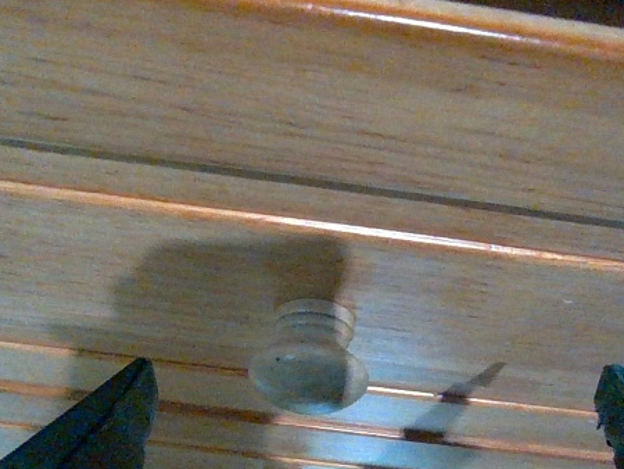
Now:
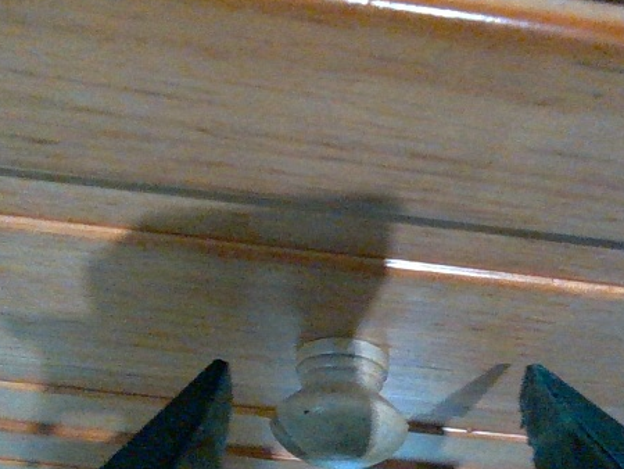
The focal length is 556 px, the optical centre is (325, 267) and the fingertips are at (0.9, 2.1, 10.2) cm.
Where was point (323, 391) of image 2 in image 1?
[293, 342]
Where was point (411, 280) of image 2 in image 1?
[366, 245]
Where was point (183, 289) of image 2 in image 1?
[174, 252]
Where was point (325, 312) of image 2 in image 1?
[296, 275]
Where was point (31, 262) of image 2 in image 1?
[42, 226]
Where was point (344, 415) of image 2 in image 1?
[311, 362]
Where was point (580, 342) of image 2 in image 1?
[520, 304]
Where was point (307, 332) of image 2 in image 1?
[282, 293]
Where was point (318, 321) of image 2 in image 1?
[291, 283]
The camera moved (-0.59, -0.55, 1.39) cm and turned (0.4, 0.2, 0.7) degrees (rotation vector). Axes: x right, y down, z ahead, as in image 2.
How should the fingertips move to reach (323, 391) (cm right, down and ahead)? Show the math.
Match in image 1: (293, 342)
Lens distortion: small
Corrected for the turn = (293, 342) rotated by (-0.4, -0.2, -0.7) degrees = (292, 346)
Disparity in y = 346 - 391 = -45 px
Pixels from centre = 346 - 267 = 79 px
Depth = (focal length × move down - pixels from centre × move ahead) / disparity = (556 × (-0.55) - 79 × 1.39) / (-45) = (-305.8 - 109.81) / (-45) = -415.61 / (-45) = 9.2 cm
Right of the camera = (x - centre x) × depth / focal length = (323 - 325) × 9.2 / 556 = 0.0 cm
Down from the camera = (y - centre y) × depth / focal length = (391 - 267) × 9.2 / 556 = 2.1 cm
From the fingertips = (right, down, depth) - fingertips = (0.0, 2.1, 9.2) - (0.9, 2.1, 10.2) = (-0.9, 0.0, -1.0) cm
Between the fingers? yes
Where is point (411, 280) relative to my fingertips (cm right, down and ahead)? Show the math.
Match in image 1: (366, 245)
Lens distortion: small
Corrected for the turn = (366, 245) rotated by (-0.4, -0.2, -0.7) degrees = (364, 248)
Disparity in x = 364 - 411 = -47 px
Pixels from centre = 364 - 325 = 39 px
Depth = (focal length × move right - pixels from centre × move ahead) / disparity = (556 × (-0.59) - 39 × 1.39) / (-47) = (-328.04 - 54.21) / (-47) = -382.25 / (-47) = 8.1 cm
Right of the camera = (x - centre x) × depth / focal length = (411 - 325) × 8.1 / 556 = 1.3 cm
Down from the camera = (y - centre y) × depth / focal length = (280 - 267) × 8.1 / 556 = 0.2 cm
From the fingertips = (right, down, depth) - fingertips = (1.3, 0.2, 8.1) - (0.9, 2.1, 10.2) = (0.4, -1.9, -2.1) cm
Between the fingers? no
